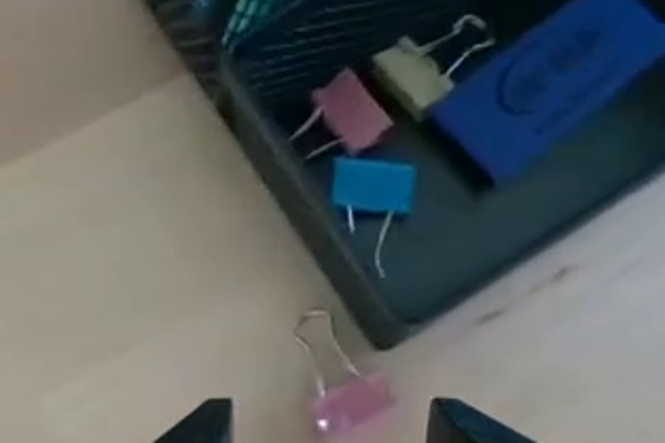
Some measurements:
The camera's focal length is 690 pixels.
1. Listing them left to right as the camera sees them, which should I name first, the blue block at (551,68) or the pink binder clip?
The pink binder clip
2. Leave the rightmost of the two items and take the other. Which one gets taken, the blue block at (551,68) or the pink binder clip?
The pink binder clip
